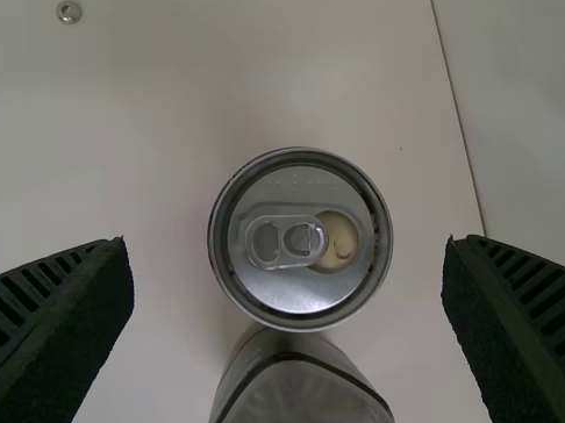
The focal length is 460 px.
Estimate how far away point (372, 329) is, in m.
0.293
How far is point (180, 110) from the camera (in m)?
0.277
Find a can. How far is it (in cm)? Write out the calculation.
Location: (300, 223)
Edge pixels: (235, 303), (364, 174)
Apparent span = sqrt((364 - 235)^2 + (303 - 174)^2) = 182 px
Real span: about 5.4 cm
Distance = focal length * real span / apparent span = 460 * 5.4 / 182 = 13.6 cm
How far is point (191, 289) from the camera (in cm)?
27.7
